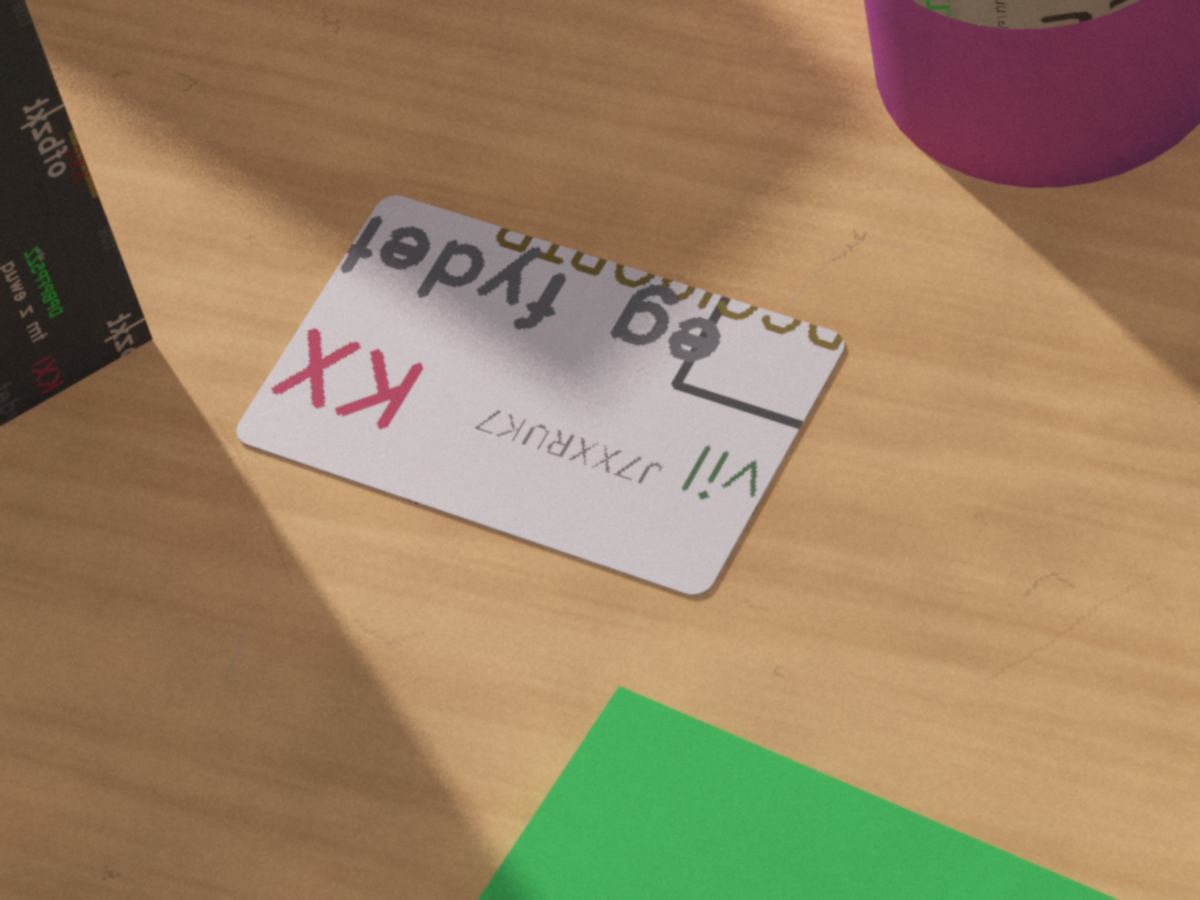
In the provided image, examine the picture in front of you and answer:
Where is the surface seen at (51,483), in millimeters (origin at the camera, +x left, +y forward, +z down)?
(89, 737, 5)

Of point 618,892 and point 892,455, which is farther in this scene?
point 892,455

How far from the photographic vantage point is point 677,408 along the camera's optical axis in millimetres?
726

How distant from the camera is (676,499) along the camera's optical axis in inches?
28.17

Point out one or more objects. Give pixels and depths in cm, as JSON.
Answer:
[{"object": "card", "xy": [543, 393], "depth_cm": 73.1}]

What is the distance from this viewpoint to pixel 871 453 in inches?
28.20

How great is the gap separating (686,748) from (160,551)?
9.7 centimetres

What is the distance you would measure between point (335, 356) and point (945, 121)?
0.348 feet

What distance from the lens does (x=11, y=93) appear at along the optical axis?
693 millimetres

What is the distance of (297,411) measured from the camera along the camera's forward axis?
737mm

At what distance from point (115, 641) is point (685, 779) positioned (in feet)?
0.320

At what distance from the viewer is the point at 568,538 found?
714mm

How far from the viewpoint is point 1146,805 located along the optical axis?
2.206 feet

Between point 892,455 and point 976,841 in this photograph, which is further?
point 892,455

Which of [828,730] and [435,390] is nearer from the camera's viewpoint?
[828,730]

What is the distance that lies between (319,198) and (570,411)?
2.57 inches

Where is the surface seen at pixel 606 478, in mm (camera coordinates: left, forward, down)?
(-1, 720, 5)

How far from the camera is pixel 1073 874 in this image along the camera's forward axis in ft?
2.190
